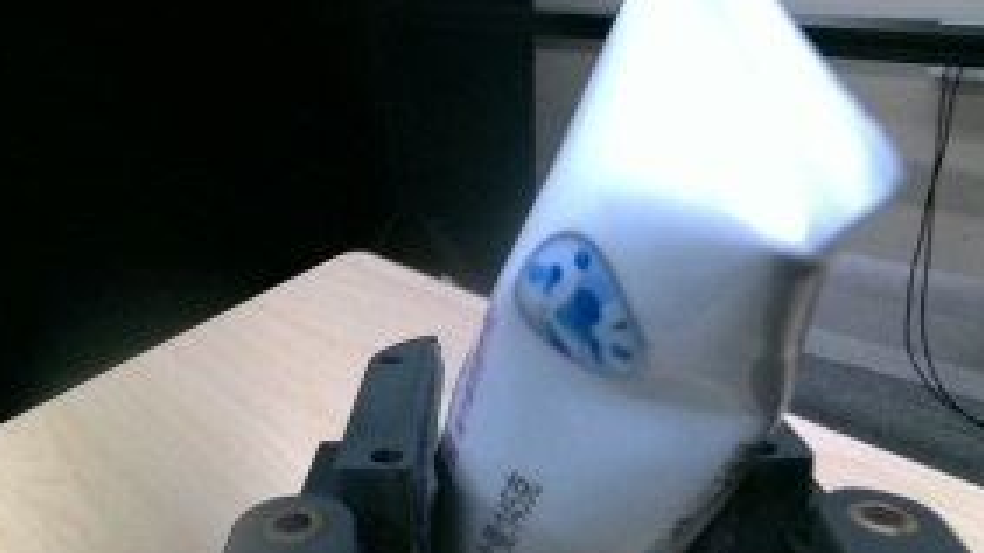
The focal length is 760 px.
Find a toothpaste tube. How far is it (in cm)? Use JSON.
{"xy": [726, 166], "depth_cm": 5.9}
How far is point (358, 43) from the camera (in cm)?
136.9
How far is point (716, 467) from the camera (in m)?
0.071
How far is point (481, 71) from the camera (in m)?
1.407
